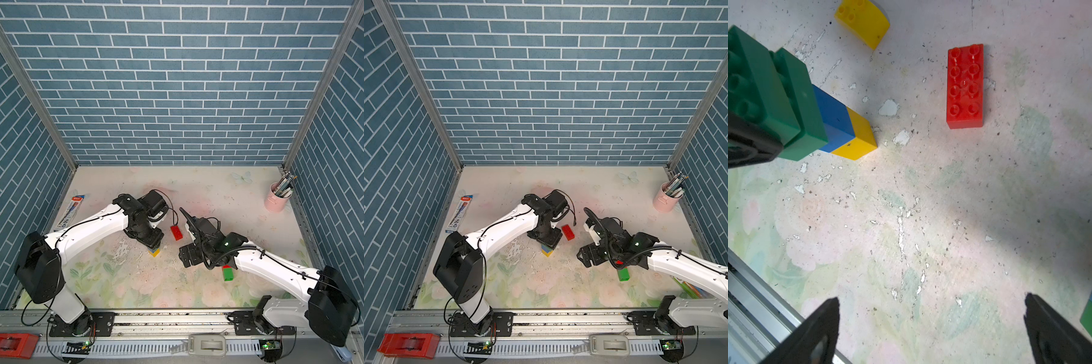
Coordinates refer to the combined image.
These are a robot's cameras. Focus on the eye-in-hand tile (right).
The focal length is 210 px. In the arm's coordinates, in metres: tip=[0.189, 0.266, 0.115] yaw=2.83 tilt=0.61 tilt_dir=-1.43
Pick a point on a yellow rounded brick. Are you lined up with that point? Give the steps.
Yellow rounded brick: pixel (863, 22)
Where the gripper would land if lowered straight down: (960, 255)
Error right in the image ≈ -0.097 m
Error up in the image ≈ 0.222 m
Image right, in the arm's axes = (cos(yaw), sin(yaw)) = (cos(2.83), sin(2.83)) = (-0.952, 0.307)
Image up, in the arm's axes = (-sin(yaw), cos(yaw)) = (-0.307, -0.952)
Move = error right × image right + error up × image up = -0.097 × (-0.952, 0.307) + 0.222 × (-0.307, -0.952) = (0.024, -0.241) m
Goal = tip + move = (0.189, 0.266) + (0.024, -0.241) = (0.213, 0.025) m
Length of the move = √(0.024² + (-0.241)²) = 0.242 m
Lined up (within 0.02 m)? 0.242 ≥ 0.02, so no
